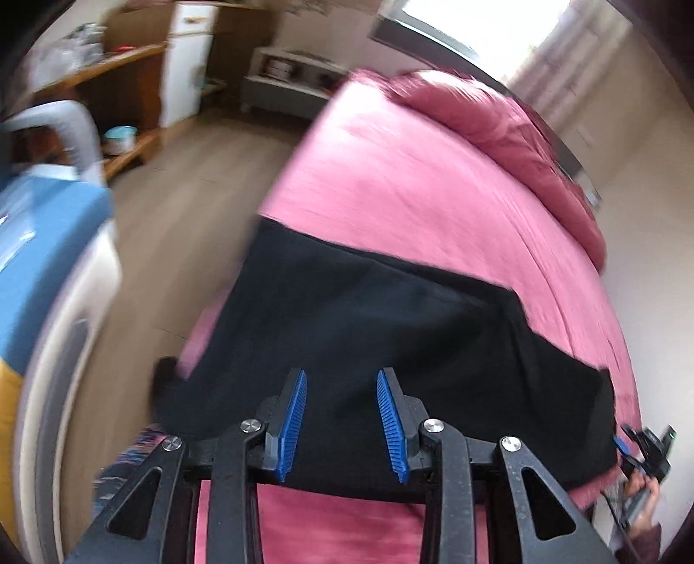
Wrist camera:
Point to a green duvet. Not found.
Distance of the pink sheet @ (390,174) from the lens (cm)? 40.0 centimetres.
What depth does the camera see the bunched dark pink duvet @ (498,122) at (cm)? 80.2 centimetres.
